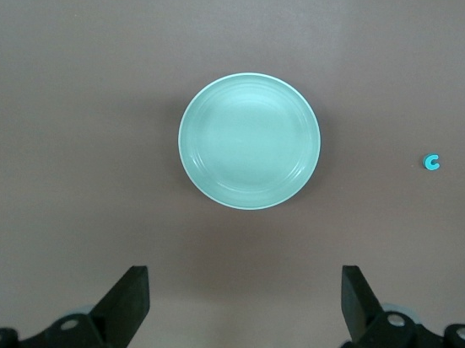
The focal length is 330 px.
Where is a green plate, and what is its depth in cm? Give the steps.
Location: (250, 135)
Edges: (178, 141), (320, 141)
Apparent size = 320 − 178 = 142 px
True size ≈ 19.7 cm
Depth = focal length × true size ÷ apparent size = 330 × 19.7 ÷ 142 = 45.8 cm
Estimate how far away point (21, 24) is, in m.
0.425
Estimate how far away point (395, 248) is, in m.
0.538
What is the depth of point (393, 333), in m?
0.098
